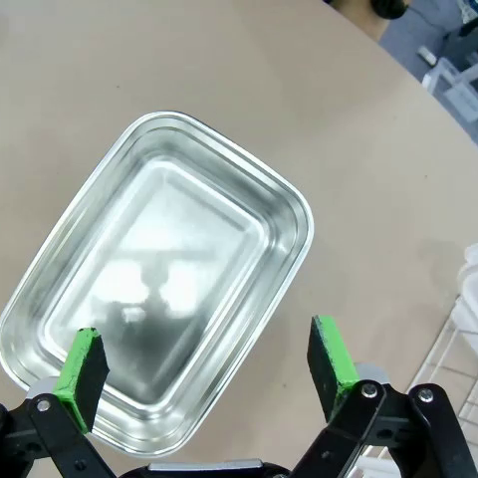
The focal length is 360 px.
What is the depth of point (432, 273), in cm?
28.1
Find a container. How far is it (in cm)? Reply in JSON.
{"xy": [176, 249], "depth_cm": 25.1}
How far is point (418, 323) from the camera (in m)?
0.28
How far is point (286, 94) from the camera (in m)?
0.27
